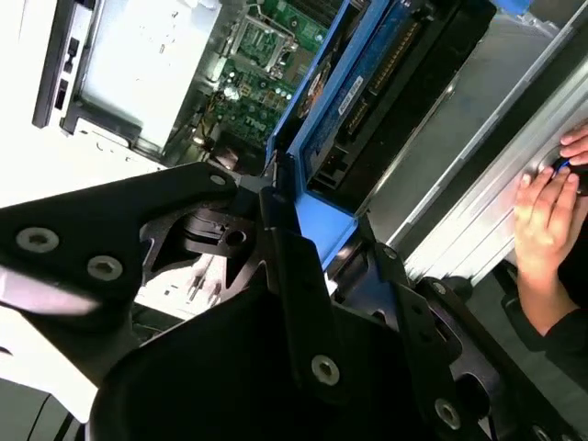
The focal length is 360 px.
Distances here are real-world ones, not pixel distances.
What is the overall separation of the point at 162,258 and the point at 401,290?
0.066 m

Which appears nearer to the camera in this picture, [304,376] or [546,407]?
[304,376]

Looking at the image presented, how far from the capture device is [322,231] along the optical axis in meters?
0.133

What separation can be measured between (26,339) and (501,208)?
59.9 cm

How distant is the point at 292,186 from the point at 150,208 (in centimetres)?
6.1

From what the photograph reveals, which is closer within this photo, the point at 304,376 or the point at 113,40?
the point at 304,376

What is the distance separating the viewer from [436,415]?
0.068m

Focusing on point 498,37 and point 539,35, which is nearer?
point 539,35

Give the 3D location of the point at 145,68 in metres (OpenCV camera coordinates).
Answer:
(-0.118, -0.120, 0.289)

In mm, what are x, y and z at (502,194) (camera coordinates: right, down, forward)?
(307, -36, 529)

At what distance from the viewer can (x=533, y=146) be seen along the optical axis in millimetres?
494

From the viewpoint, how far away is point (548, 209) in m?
0.485

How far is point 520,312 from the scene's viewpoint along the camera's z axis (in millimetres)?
743

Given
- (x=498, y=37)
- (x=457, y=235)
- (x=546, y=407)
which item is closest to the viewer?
(x=546, y=407)

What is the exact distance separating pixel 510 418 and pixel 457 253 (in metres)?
0.539

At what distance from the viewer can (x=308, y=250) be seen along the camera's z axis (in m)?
0.094

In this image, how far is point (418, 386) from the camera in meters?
0.073

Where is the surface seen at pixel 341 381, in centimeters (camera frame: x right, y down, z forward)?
(0.9, 2.9, 6.5)

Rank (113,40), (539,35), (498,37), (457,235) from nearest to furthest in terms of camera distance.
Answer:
(113,40)
(539,35)
(498,37)
(457,235)

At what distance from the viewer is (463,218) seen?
0.548m

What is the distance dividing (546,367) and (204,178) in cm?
206.9

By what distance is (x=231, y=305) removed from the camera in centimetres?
7.7

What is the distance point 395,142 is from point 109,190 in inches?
3.56
